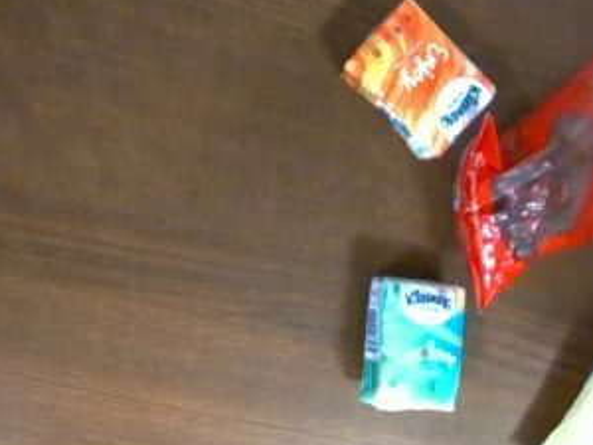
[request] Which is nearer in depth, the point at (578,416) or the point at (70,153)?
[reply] The point at (70,153)
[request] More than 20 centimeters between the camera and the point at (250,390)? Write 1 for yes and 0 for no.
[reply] 1
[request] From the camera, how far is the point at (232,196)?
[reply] Around 37.0 centimeters
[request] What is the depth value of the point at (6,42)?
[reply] Around 34.2 centimeters
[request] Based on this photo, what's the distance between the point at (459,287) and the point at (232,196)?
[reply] Around 14.3 centimeters
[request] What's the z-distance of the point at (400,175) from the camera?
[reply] Around 39.2 centimeters
